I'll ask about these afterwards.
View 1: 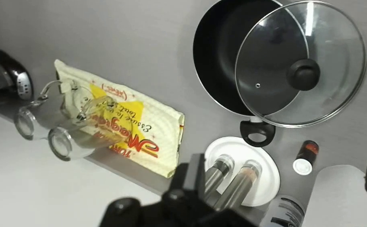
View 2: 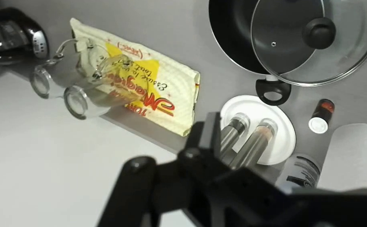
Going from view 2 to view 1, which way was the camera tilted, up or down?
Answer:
up
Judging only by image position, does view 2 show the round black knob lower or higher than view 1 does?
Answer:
higher
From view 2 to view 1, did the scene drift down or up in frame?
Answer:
down
